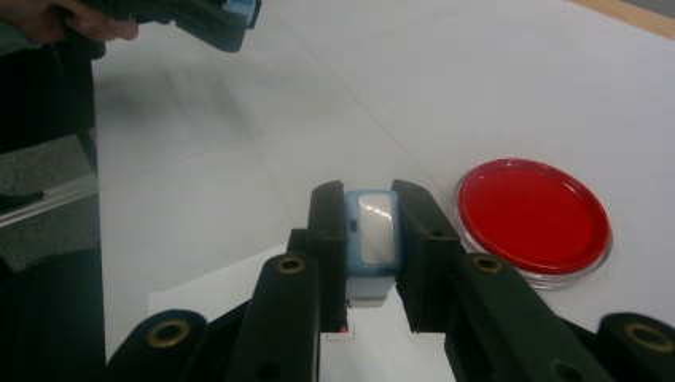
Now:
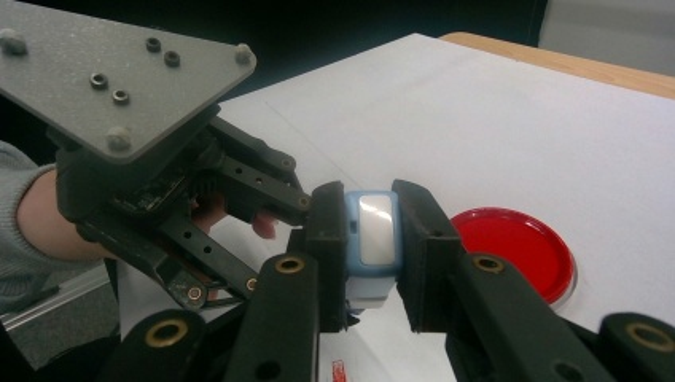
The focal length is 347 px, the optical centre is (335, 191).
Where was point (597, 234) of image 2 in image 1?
[635, 203]
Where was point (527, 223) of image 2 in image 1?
[562, 181]
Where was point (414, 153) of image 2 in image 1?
[440, 90]
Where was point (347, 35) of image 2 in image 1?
out of view
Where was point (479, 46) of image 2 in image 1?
out of view
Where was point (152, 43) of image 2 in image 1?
out of view
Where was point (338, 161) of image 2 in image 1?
[353, 88]
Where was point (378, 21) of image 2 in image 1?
out of view
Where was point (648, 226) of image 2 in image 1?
out of view
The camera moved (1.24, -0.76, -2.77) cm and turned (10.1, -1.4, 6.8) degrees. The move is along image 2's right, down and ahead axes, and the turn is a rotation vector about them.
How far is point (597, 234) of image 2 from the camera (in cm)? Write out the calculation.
Match in image 1: (635, 203)
Lens distortion: small
Corrected for the turn = (635, 203) rotated by (-10.1, 1.4, -6.8) degrees = (657, 228)
Shift in x = 657 - 597 = 60 px
Pixels from centre = 657 - 335 = 322 px
Depth = (focal length · move right - pixels from centre · move ahead) / shift = (347 · 1.24 - 322 · (-2.77)) / 60 = (430.28 - (-891.94)) / 60 = 1322.22 / 60 = 22.0 cm
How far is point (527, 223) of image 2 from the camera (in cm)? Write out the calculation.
Match in image 1: (562, 181)
Lens distortion: small
Corrected for the turn = (562, 181) rotated by (-10.1, 1.4, -6.8) degrees = (576, 215)
Shift in x = 576 - 527 = 49 px
Pixels from centre = 576 - 335 = 241 px
Depth = (focal length · move right - pixels from centre · move ahead) / shift = (347 · 1.24 - 241 · (-2.77)) / 49 = (430.28 - (-667.57)) / 49 = 1097.85 / 49 = 22.4 cm
